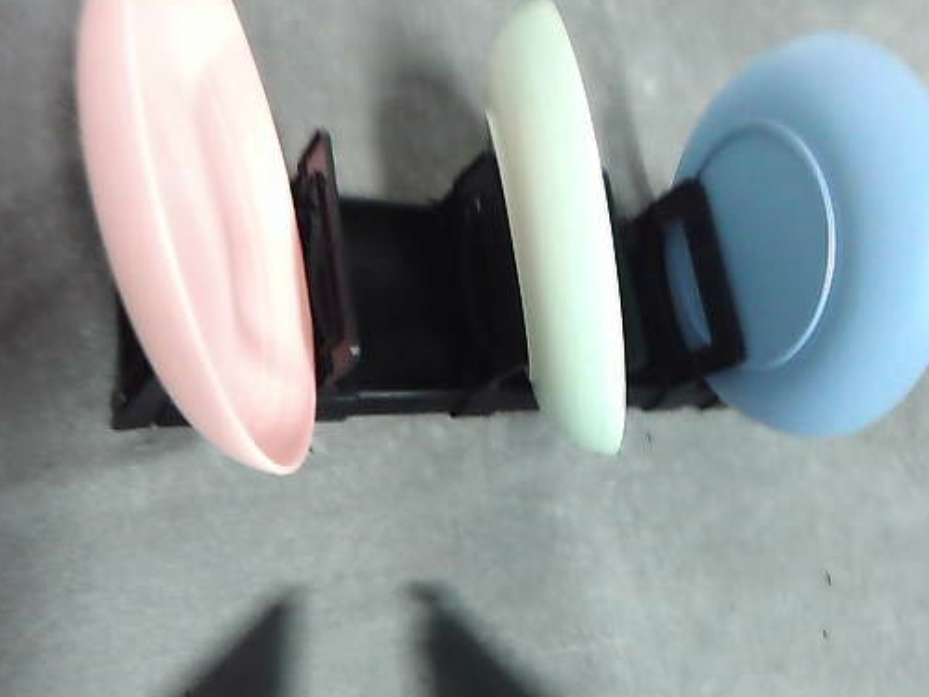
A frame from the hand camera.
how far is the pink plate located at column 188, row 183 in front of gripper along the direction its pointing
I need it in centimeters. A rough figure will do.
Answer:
Approx. 23 centimeters
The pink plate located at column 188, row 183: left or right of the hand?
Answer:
Left
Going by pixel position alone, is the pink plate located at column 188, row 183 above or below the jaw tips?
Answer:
Above
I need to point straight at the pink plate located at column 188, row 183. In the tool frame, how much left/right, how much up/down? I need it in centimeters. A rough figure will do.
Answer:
7 centimeters left / 4 centimeters up
